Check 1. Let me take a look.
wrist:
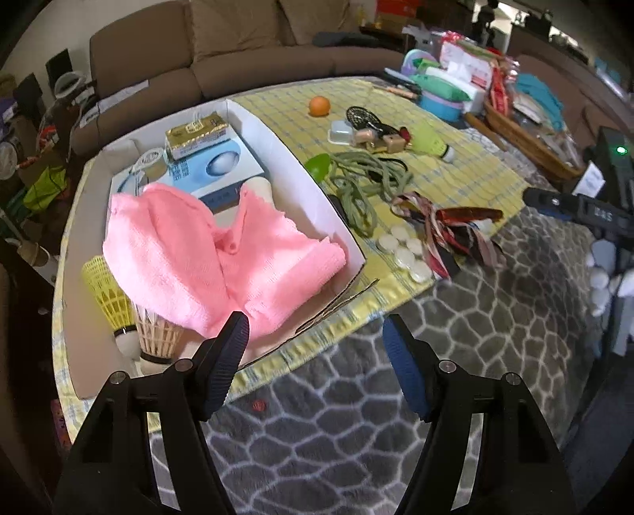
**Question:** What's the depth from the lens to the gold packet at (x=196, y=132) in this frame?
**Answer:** 23.4cm, roughly.

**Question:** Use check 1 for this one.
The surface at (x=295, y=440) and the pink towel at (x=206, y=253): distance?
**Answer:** They're about 14.2cm apart.

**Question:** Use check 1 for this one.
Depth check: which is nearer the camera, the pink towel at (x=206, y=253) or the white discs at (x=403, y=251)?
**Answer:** The pink towel is the nearer one.

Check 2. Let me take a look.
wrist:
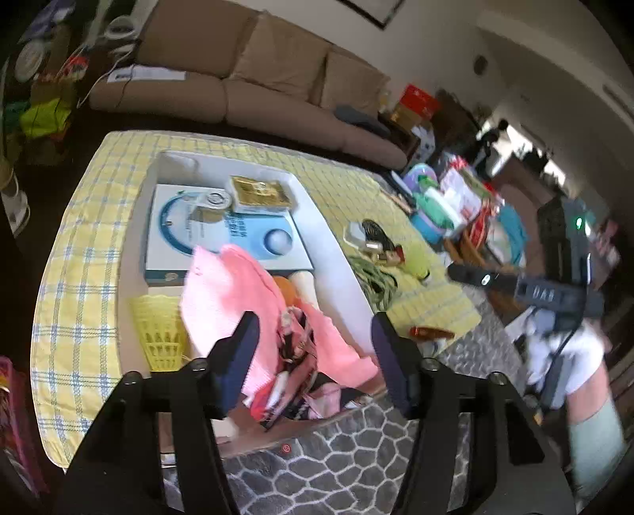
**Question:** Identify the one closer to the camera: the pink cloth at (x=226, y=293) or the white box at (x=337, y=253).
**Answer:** It's the pink cloth.

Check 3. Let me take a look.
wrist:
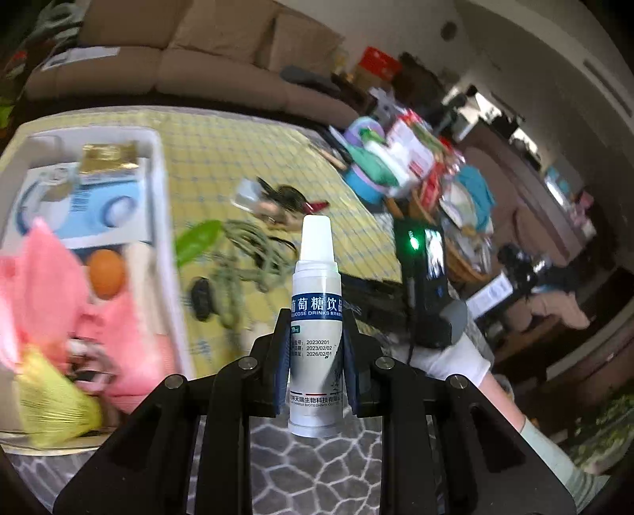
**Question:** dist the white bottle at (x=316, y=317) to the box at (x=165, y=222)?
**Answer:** Best guess: 14.9cm.

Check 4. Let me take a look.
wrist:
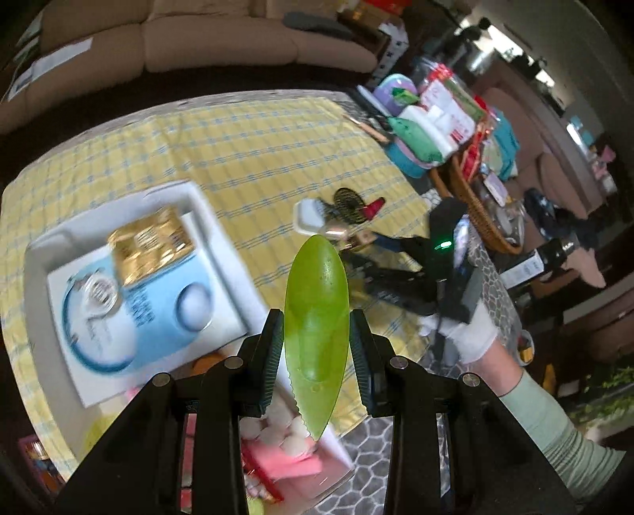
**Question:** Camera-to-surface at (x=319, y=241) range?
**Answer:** Around 12.8cm.

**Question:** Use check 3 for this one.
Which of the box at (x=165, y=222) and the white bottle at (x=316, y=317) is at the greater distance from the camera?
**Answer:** Farther: the box

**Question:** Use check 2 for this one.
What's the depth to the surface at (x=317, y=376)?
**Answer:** Looks like 16.9cm.

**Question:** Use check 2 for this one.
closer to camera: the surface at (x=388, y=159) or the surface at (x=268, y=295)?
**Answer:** That's the surface at (x=268, y=295).

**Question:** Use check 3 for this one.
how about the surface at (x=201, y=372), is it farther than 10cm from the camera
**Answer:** Yep

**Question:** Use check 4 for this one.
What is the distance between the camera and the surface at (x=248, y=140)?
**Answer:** Around 35.9cm.

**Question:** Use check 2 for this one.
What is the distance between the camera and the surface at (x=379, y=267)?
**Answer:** Around 42.7cm.

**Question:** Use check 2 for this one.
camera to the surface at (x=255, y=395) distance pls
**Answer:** I'd say 14.6cm.

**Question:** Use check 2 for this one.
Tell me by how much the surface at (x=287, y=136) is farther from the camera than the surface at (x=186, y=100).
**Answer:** It's 33.2cm farther away.

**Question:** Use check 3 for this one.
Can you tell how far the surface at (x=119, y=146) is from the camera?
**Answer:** Approximately 18.8cm.

